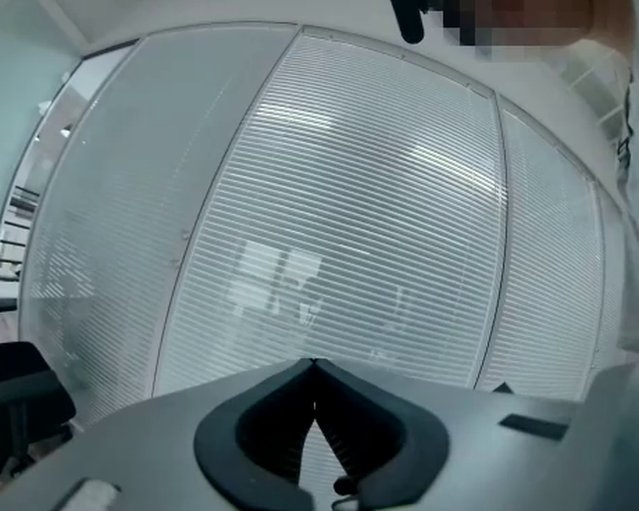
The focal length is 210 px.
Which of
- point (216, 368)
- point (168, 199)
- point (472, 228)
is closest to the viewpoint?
point (216, 368)

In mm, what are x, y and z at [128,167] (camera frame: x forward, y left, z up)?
(641, 791, 376)

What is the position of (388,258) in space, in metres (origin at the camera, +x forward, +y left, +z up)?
(0.661, -0.222, -0.011)

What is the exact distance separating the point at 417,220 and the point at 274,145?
0.57m

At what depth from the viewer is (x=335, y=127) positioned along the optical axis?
719 mm

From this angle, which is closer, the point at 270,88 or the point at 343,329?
the point at 343,329

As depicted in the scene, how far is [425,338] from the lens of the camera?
63.3 cm

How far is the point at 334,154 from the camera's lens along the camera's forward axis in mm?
701

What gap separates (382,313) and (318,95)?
86.8 cm

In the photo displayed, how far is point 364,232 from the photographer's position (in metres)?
0.67

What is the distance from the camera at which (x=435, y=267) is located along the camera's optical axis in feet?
2.19

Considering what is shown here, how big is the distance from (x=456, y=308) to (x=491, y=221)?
38.9cm

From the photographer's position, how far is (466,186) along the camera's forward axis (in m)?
0.72

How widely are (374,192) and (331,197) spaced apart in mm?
151

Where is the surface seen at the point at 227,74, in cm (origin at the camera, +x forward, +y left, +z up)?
(72.9, 40.9, 83.6)

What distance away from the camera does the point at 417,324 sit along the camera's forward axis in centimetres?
63.8

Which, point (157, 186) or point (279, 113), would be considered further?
point (279, 113)

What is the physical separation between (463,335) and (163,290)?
3.434 feet

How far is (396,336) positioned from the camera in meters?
0.63

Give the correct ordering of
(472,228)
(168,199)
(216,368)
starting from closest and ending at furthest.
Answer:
(216,368) → (168,199) → (472,228)

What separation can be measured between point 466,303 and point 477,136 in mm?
749

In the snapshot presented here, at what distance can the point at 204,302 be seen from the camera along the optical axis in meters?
0.61

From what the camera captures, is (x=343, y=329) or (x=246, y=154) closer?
(x=343, y=329)
